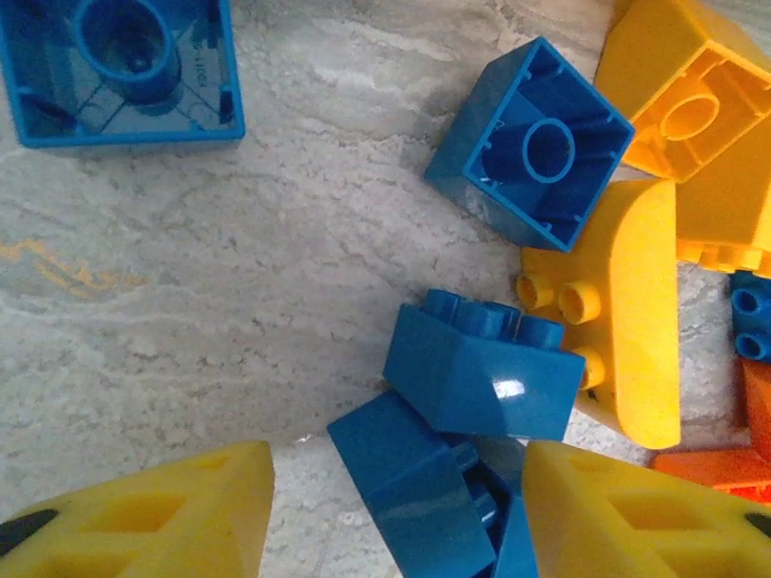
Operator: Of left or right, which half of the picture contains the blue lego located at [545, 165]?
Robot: Right
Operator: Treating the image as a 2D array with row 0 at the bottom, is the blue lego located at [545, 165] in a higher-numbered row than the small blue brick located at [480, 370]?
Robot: Yes
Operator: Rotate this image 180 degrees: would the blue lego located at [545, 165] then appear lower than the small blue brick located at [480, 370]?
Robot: Yes
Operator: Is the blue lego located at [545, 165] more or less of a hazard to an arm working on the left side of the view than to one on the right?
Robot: Less
